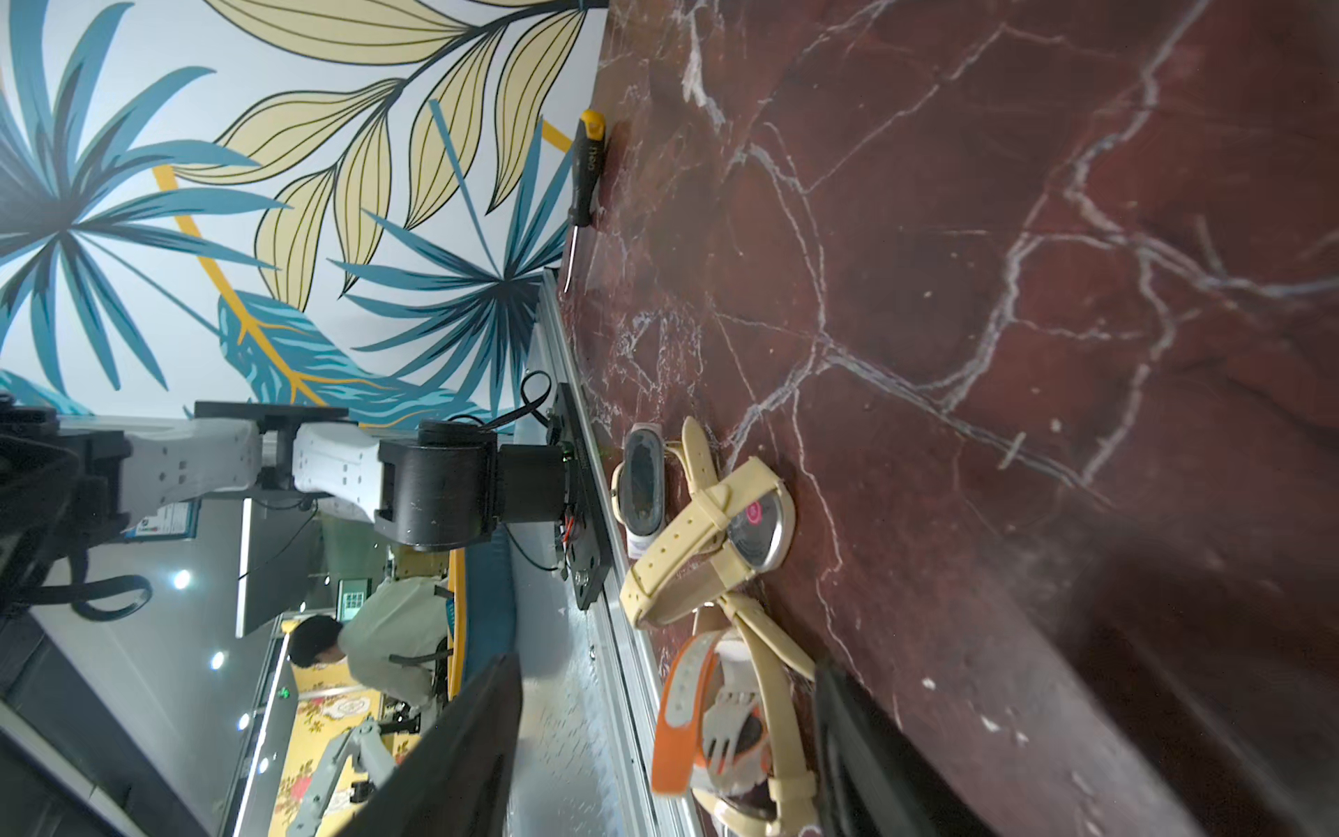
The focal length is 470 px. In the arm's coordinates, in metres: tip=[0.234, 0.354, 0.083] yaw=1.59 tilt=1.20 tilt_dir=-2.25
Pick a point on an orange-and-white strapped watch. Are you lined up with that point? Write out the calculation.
Orange-and-white strapped watch: at (689, 717)
Where the gripper would land if it went straight down: (909, 637)
Gap right in the picture ≈ -0.038 m
Gap up in the picture ≈ -0.024 m
Picture right, in the arm's axes = (cos(yaw), sin(yaw)) = (cos(1.59), sin(1.59)) = (-0.019, 1.000)
Picture up, in the arm's axes = (-sin(yaw), cos(yaw)) = (-1.000, -0.019)
Move = gap right × picture right + gap up × picture up = -0.038 × (-0.019, 1.000) + (-0.024) × (-1.000, -0.019) = (0.025, -0.038) m
Goal = tip + move = (0.234, 0.354) + (0.025, -0.038) = (0.259, 0.316) m
Distance to move = √(0.025² + (-0.038)²) = 0.045 m
Lined up (within 0.02 m)? 0.045 ≥ 0.02, so no
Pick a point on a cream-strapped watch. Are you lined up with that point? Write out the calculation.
Cream-strapped watch: at (754, 522)
Where the gripper would land if it went straight down: (909, 637)
Gap right in the picture ≈ -0.057 m
Gap up in the picture ≈ 0.027 m
Picture right, in the arm's axes = (cos(yaw), sin(yaw)) = (cos(1.59), sin(1.59)) = (-0.019, 1.000)
Picture up, in the arm's axes = (-sin(yaw), cos(yaw)) = (-1.000, -0.019)
Move = gap right × picture right + gap up × picture up = -0.057 × (-0.019, 1.000) + 0.027 × (-1.000, -0.019) = (-0.026, -0.058) m
Goal = tip + move = (0.234, 0.354) + (-0.026, -0.058) = (0.208, 0.296) m
Distance to move = √((-0.026)² + (-0.058)²) = 0.064 m
Lined up (within 0.02 m)? 0.064 ≥ 0.02, so no
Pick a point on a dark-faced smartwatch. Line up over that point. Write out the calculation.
Dark-faced smartwatch: at (642, 485)
Where the gripper would land if it went straight down: (909, 637)
Gap right in the picture ≈ -0.107 m
Gap up in the picture ≈ 0.041 m
Picture right, in the arm's axes = (cos(yaw), sin(yaw)) = (cos(1.59), sin(1.59)) = (-0.019, 1.000)
Picture up, in the arm's axes = (-sin(yaw), cos(yaw)) = (-1.000, -0.019)
Move = gap right × picture right + gap up × picture up = -0.107 × (-0.019, 1.000) + 0.041 × (-1.000, -0.019) = (-0.039, -0.108) m
Goal = tip + move = (0.234, 0.354) + (-0.039, -0.108) = (0.195, 0.246) m
Distance to move = √((-0.039)² + (-0.108)²) = 0.115 m
Already lined up (within 0.02 m)? 0.115 ≥ 0.02, so no
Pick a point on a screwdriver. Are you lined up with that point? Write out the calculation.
Screwdriver: at (586, 166)
Where the gripper would land if it went straight down: (909, 637)
Gap right in the picture ≈ -0.250 m
Gap up in the picture ≈ 0.292 m
Picture right, in the arm's axes = (cos(yaw), sin(yaw)) = (cos(1.59), sin(1.59)) = (-0.019, 1.000)
Picture up, in the arm's axes = (-sin(yaw), cos(yaw)) = (-1.000, -0.019)
Move = gap right × picture right + gap up × picture up = -0.250 × (-0.019, 1.000) + 0.292 × (-1.000, -0.019) = (-0.287, -0.256) m
Goal = tip + move = (0.234, 0.354) + (-0.287, -0.256) = (-0.053, 0.098) m
Distance to move = √((-0.287)² + (-0.256)²) = 0.385 m
Lined up (within 0.02 m)? 0.385 ≥ 0.02, so no
